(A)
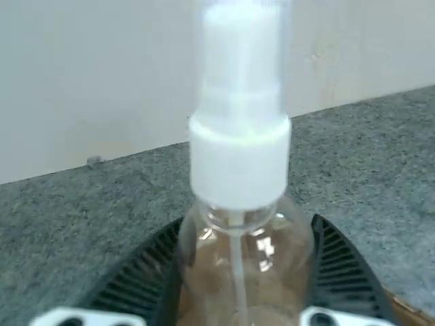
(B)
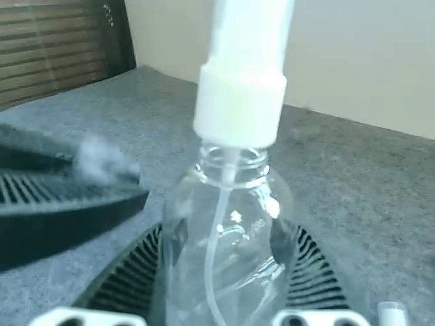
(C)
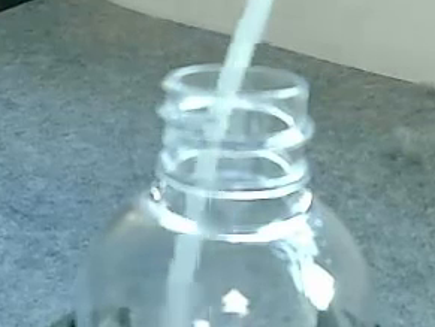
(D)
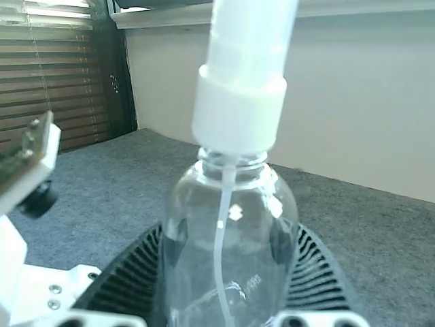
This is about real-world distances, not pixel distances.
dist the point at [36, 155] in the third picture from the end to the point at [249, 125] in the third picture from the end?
~4 inches

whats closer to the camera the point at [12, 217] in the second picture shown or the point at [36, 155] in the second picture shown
the point at [12, 217] in the second picture shown

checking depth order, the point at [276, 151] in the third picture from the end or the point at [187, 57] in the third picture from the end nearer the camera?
the point at [276, 151] in the third picture from the end

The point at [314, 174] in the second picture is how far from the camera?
~14 inches

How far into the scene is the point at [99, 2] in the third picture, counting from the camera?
~29 inches

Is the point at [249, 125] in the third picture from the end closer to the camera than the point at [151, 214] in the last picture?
yes

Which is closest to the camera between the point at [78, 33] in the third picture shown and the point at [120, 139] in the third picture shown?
the point at [120, 139] in the third picture shown

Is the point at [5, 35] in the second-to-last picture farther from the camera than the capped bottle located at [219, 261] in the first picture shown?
yes

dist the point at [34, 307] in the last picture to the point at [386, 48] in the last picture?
~18 inches

